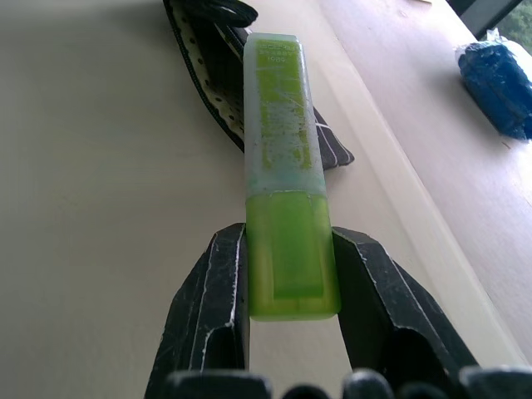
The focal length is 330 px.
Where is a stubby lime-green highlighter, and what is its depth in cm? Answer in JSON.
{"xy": [293, 286], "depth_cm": 8.3}
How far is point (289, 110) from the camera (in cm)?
11.3
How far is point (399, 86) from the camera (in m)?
0.37
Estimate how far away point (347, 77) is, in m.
0.34
